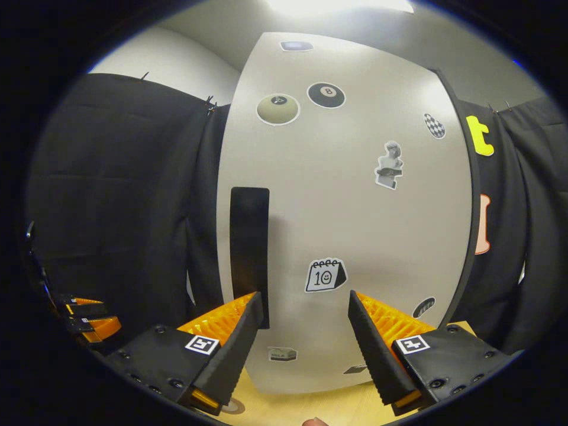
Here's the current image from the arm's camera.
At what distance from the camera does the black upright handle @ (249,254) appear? Roughly 0.146 m.
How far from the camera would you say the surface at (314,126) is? Maybe 0.176 m.
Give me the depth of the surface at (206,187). The camera is 0.423 m from the surface at (206,187).
